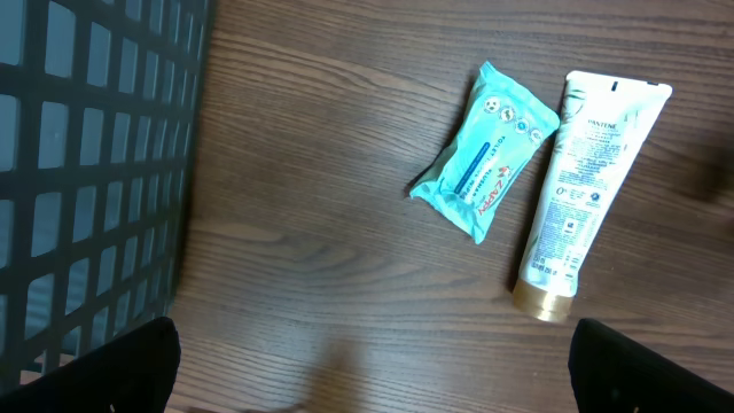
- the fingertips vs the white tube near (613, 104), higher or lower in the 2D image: lower
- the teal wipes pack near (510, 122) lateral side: right
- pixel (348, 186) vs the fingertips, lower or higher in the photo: higher
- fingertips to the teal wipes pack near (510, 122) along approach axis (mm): 233
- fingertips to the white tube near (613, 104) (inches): 12.9
